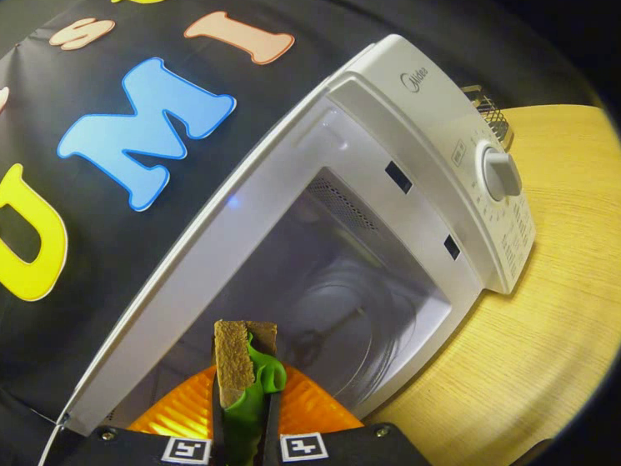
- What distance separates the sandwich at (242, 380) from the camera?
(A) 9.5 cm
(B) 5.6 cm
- (A) 9.5 cm
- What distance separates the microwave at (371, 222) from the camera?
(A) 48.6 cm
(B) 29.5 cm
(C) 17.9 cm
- (C) 17.9 cm
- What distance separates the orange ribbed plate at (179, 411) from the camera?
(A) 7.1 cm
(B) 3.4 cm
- (A) 7.1 cm
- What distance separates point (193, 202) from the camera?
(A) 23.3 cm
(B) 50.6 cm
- (B) 50.6 cm
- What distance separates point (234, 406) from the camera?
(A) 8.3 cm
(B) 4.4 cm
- (A) 8.3 cm
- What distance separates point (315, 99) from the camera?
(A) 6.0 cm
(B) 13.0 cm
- (B) 13.0 cm
